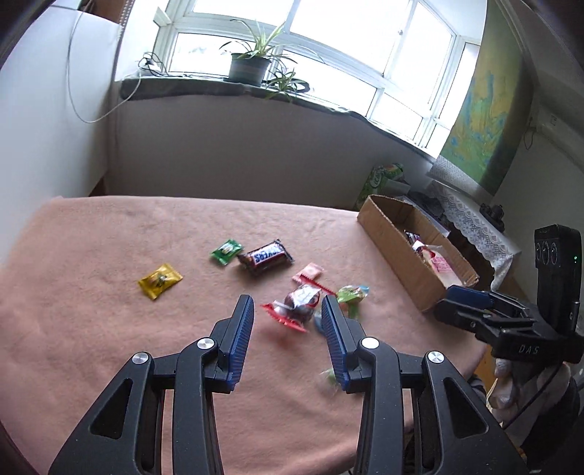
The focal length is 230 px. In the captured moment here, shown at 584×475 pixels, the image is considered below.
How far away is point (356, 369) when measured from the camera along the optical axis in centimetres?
6.9

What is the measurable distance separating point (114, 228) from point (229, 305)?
20.7 centimetres

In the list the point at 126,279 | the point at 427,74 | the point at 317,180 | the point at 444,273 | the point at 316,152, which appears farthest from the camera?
the point at 427,74

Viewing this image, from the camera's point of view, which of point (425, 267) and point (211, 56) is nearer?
point (425, 267)

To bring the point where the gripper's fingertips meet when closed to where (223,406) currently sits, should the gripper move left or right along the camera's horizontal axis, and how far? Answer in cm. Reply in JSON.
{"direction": "left", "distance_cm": 5.3}

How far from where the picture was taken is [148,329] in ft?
0.576

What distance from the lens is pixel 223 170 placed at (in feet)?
2.510

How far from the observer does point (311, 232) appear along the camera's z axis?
0.384 metres

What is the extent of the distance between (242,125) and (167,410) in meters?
0.767

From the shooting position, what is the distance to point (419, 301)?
307 millimetres

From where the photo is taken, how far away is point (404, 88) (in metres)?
1.425

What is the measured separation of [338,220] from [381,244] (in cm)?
10.0

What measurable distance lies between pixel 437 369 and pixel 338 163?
0.950m

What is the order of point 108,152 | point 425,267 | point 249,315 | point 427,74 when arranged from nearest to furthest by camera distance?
point 249,315
point 425,267
point 108,152
point 427,74

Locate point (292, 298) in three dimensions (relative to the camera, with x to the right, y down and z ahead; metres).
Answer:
(0.006, 0.058, 0.233)

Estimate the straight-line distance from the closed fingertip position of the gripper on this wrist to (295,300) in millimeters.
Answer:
103

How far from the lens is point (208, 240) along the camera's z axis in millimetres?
296

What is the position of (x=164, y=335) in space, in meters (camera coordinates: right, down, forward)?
(-0.118, 0.087, 0.178)

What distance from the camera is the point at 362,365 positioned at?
7.0 centimetres

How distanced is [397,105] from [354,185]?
1.259 metres

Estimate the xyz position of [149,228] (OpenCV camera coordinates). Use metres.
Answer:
(-0.197, -0.022, 0.276)

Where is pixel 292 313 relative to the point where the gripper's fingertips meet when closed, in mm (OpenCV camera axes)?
(5, 38, 94)

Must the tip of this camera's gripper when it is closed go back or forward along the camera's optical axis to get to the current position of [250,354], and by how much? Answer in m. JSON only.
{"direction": "forward", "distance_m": 0.063}

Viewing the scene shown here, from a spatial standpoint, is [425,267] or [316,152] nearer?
[425,267]

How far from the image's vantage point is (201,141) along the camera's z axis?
66.3 cm

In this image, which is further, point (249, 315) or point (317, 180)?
point (317, 180)

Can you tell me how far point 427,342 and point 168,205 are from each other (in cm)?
45.1
